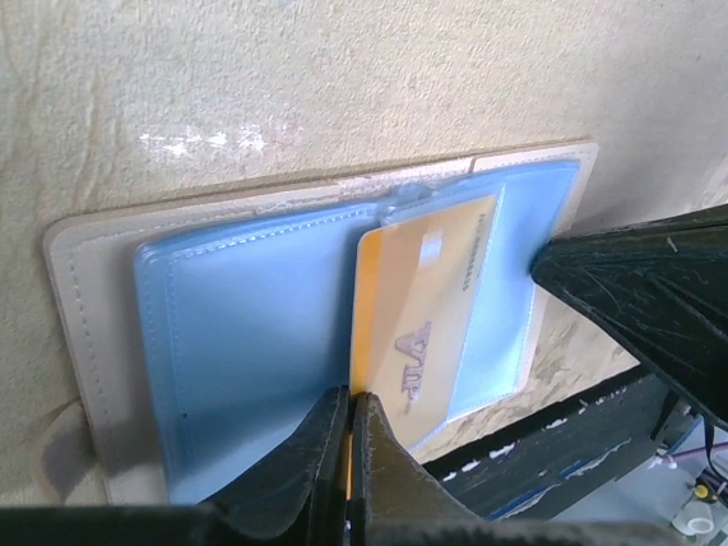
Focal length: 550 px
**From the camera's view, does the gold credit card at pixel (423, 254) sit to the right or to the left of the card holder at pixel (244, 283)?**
right

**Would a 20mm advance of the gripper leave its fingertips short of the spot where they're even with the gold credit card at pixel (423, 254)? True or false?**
True

